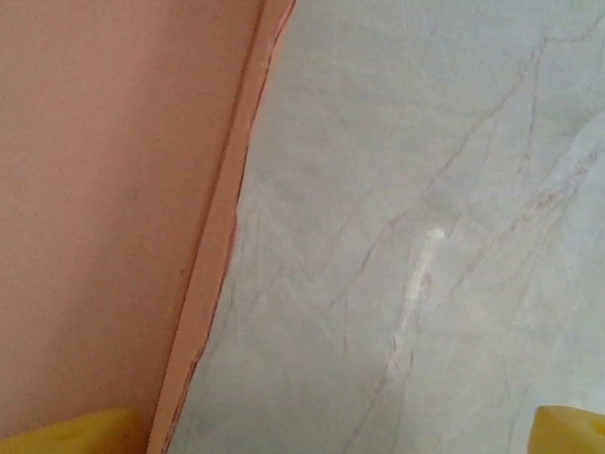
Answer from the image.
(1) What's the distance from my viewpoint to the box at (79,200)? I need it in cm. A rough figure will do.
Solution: 10
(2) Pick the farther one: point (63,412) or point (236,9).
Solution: point (236,9)
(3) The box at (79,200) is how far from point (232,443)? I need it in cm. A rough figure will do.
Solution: 6
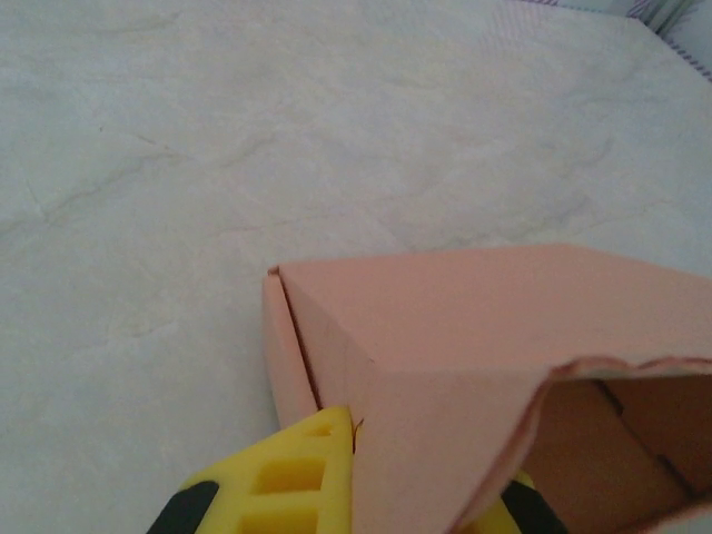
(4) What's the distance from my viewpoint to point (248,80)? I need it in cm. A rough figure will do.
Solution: 29
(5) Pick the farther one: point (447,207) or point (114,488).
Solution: point (447,207)
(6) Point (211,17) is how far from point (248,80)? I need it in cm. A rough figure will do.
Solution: 8
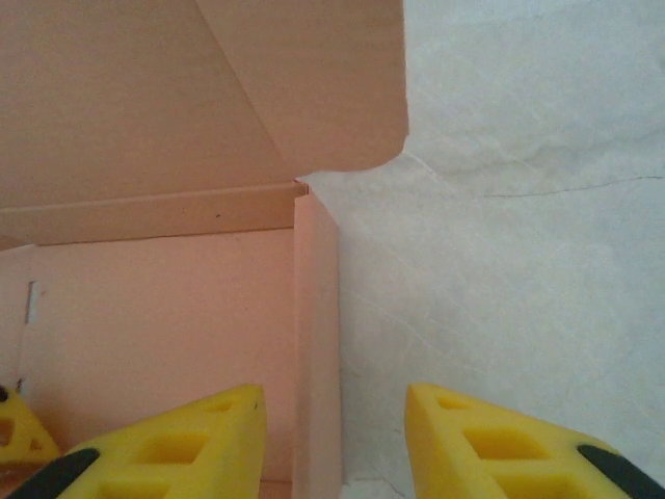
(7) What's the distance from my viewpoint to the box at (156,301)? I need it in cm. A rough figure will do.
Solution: 18
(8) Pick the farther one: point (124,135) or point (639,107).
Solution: point (639,107)
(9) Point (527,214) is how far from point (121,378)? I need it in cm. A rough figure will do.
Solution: 18
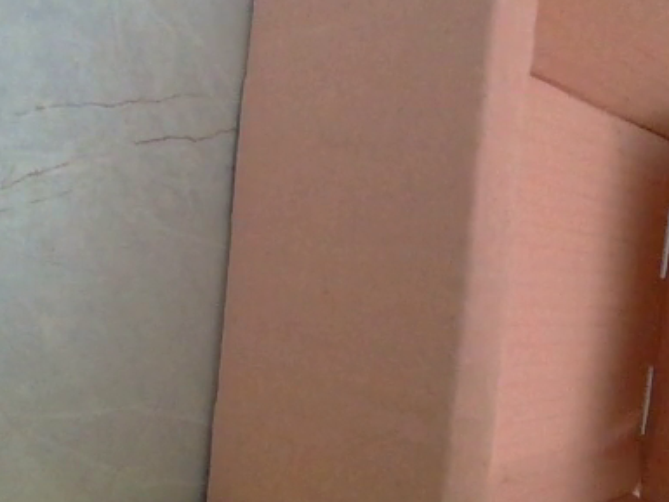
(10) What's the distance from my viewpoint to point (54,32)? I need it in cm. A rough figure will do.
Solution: 8
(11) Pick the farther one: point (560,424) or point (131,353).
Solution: point (560,424)
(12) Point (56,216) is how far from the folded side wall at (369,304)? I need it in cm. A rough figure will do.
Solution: 4
